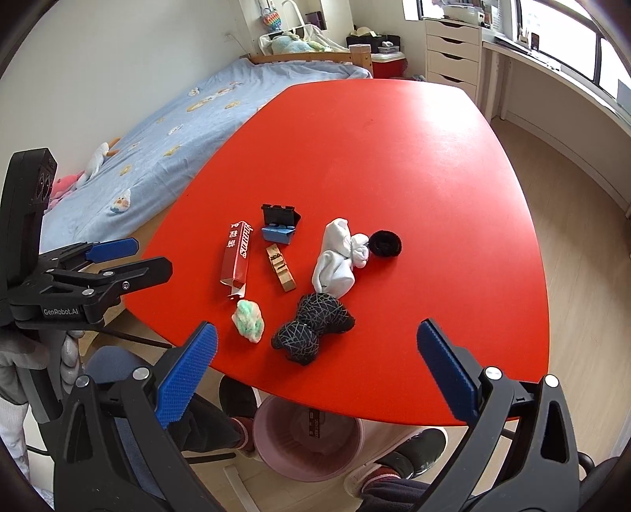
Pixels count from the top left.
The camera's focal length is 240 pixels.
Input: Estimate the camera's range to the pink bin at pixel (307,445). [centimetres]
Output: 46.8 centimetres.
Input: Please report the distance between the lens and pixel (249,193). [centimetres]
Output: 32.4 centimetres.
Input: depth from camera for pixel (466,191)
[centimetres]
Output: 25.2 centimetres.
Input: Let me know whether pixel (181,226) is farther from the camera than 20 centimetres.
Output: Yes.
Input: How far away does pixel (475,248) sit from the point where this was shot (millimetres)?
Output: 209 millimetres.
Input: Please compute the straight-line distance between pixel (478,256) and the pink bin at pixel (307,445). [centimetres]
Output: 57.3 centimetres.
